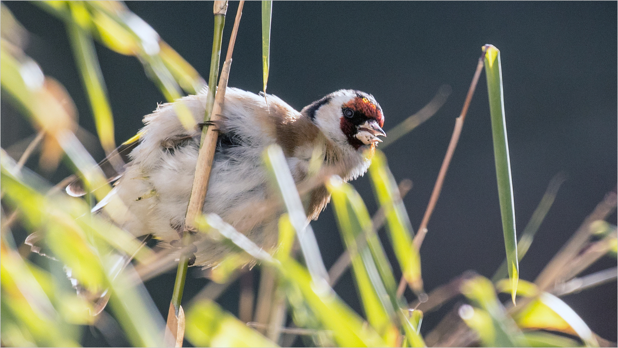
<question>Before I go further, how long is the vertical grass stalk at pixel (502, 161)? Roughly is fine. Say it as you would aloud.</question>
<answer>Nine centimetres</answer>
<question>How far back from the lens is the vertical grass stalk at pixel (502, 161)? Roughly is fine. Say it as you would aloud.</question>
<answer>Twenty-nine centimetres</answer>
